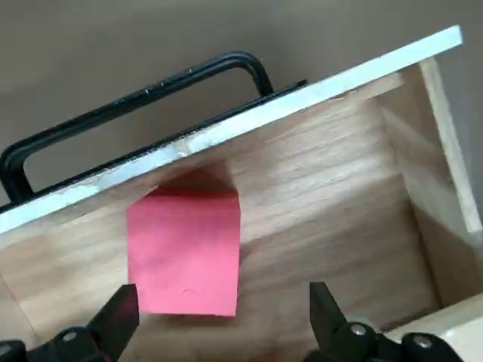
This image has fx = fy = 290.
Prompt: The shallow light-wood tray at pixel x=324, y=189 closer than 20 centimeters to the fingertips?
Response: Yes

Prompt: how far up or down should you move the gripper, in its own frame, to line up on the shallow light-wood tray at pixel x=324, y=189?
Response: Up 4.3 centimeters

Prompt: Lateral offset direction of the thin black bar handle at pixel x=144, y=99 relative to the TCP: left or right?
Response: Left

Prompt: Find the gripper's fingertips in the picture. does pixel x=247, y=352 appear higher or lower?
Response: Lower

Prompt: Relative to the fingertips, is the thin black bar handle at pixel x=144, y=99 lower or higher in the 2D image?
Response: Higher

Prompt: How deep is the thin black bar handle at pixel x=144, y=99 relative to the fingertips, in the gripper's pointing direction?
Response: 1.8 centimeters

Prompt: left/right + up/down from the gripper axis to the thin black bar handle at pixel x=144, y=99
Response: Left 4.6 centimeters; up 10.0 centimeters

